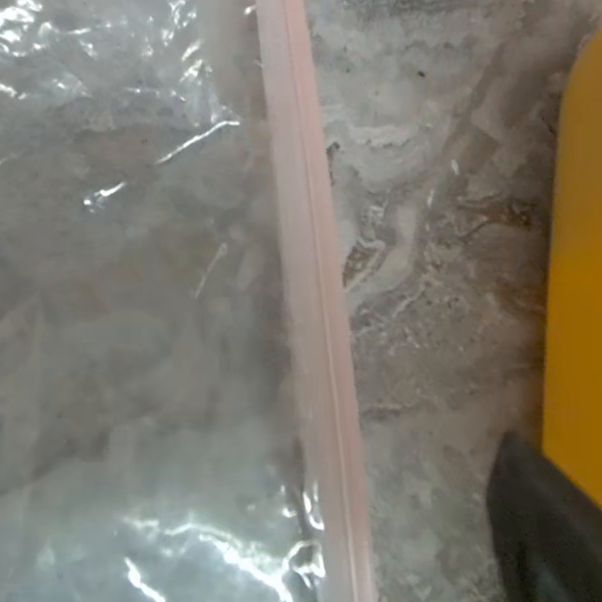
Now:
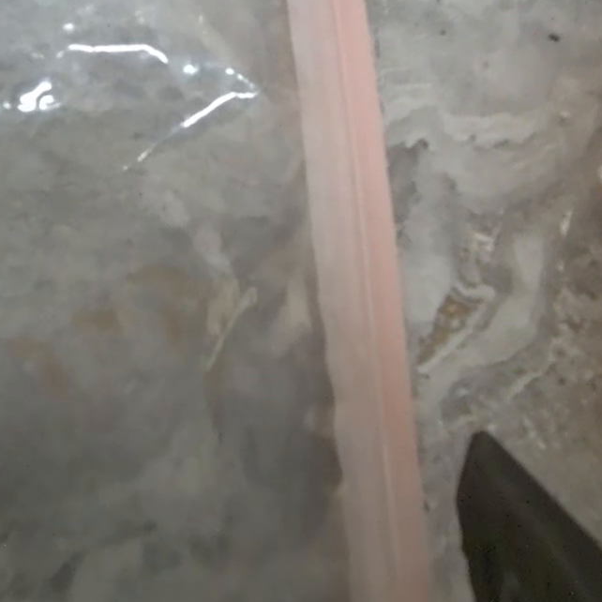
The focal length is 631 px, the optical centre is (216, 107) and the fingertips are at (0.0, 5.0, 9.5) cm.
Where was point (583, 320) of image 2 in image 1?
[442, 262]
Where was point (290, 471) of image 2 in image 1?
[253, 363]
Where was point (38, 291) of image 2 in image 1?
[79, 247]
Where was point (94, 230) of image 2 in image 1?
[118, 207]
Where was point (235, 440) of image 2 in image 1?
[214, 345]
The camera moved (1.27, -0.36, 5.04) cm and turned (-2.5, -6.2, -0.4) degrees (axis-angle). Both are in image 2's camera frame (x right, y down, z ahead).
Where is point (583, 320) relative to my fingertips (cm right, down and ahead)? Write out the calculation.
Match in image 1: (442, 262)
Lens distortion: small
Without the rotation = (442, 262) rotated by (2.5, 6.2, 0.4) degrees = (519, 241)
Disparity in y = 241 - 320 = -79 px
Pixels from centre = 241 - 107 = 134 px
Depth = (focal length · move down - pixels from centre · move ahead) / disparity = (631 · (-0.36) - 134 · 5.04) / (-79) = (-227.16 - 675.36) / (-79) = -902.52 / (-79) = 11.4 cm
Right of the camera ≈ 6.7 cm
Down from the camera ≈ 3.6 cm
Offset = (right, down, depth) - fingertips = (6.7, 3.6, 11.4) - (0.0, 5.0, 9.5) = (6.7, -1.4, 1.9) cm
If I closed now, would that point be between the fingertips? no
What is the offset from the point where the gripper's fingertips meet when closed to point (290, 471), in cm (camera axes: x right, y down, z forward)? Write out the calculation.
Match in image 1: (253, 363)
Lens distortion: small
Without the rotation = (253, 363) rotated by (2.5, 6.2, 0.4) degrees = (319, 335)
Disparity in y = 335 - 471 = -136 px
Pixels from centre = 335 - 107 = 228 px
Depth = (focal length · move down - pixels from centre · move ahead) / disparity = (631 · (-0.36) - 228 · 5.04) / (-136) = (-227.16 - 1149.12) / (-136) = -1376.28 / (-136) = 10.1 cm
Right of the camera ≈ 1.2 cm
Down from the camera ≈ 5.4 cm
Offset = (right, down, depth) - fingertips = (1.2, 5.4, 10.1) - (0.0, 5.0, 9.5) = (1.2, 0.4, 0.6) cm
If I closed now, would that point be between the fingertips? yes
